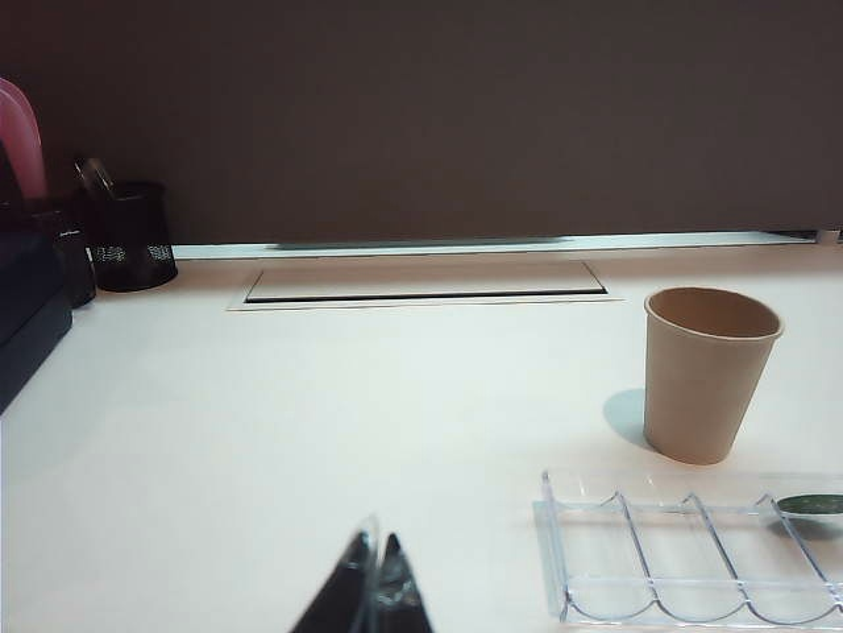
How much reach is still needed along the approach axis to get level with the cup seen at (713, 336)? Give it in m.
0.221 m
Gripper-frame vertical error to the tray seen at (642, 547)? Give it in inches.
down by 6.9 in
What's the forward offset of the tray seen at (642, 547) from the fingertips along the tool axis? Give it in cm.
15.1 cm
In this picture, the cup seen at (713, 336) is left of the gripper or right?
right
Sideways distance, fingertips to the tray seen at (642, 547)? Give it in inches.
right by 4.6 in
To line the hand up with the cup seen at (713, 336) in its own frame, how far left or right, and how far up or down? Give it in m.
right by 0.162 m; down by 0.090 m
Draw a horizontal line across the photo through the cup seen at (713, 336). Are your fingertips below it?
yes
